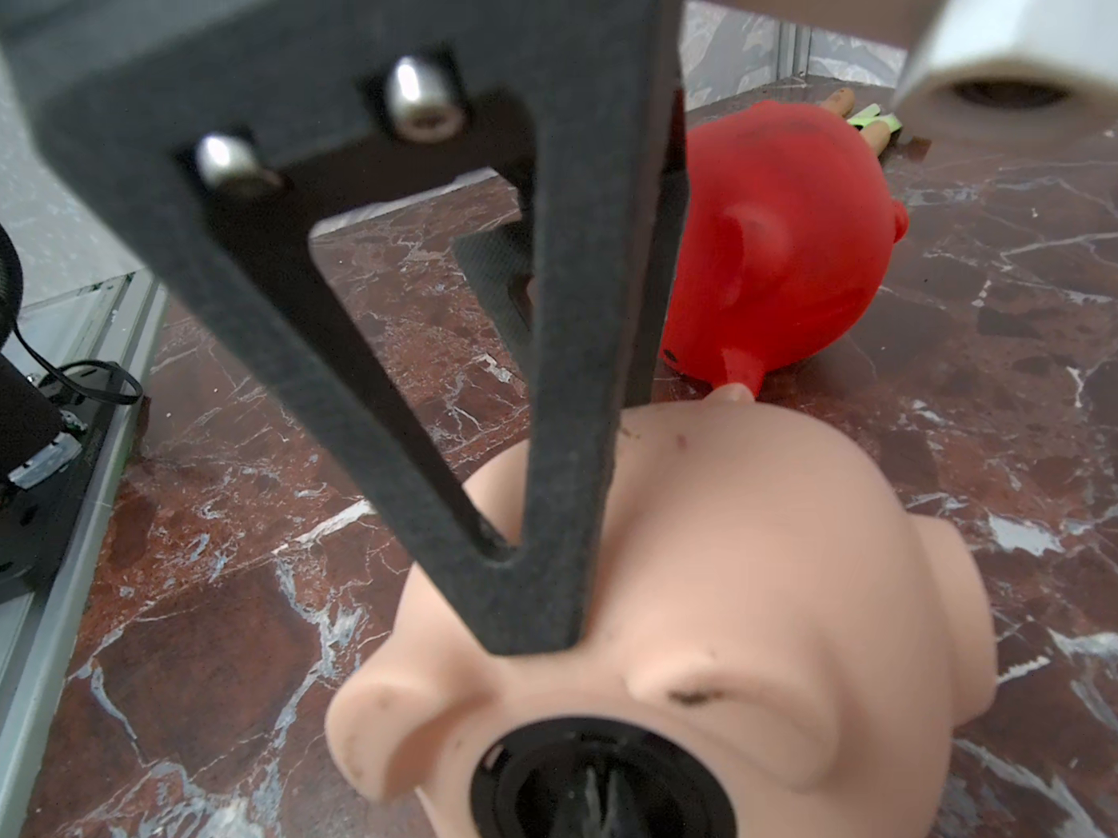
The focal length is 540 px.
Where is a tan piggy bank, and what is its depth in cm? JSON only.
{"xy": [790, 637], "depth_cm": 7.0}
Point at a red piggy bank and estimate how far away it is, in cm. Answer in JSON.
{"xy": [796, 221], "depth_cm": 20.0}
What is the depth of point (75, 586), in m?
0.244
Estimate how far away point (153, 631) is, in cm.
22.0
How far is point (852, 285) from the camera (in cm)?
21.8
